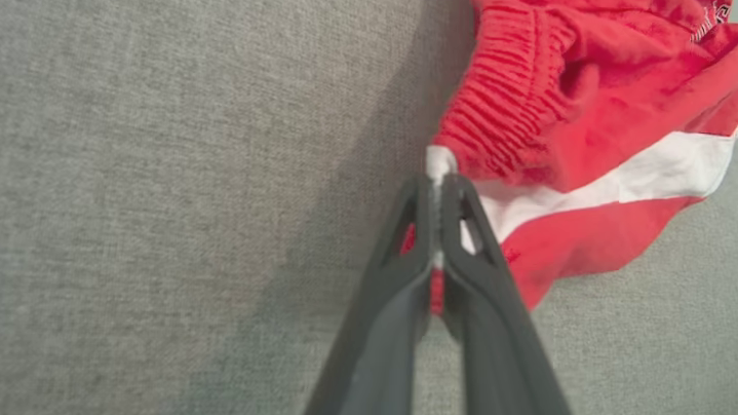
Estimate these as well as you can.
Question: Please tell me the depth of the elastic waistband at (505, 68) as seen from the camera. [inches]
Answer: 5.8 in.

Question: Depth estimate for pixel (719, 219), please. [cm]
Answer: 30.4 cm.

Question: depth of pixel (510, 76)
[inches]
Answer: 5.7 in.

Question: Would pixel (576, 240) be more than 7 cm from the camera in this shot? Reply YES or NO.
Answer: YES.

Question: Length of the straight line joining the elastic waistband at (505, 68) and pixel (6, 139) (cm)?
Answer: 12.6 cm.

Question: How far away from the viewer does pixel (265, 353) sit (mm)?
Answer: 131 mm.

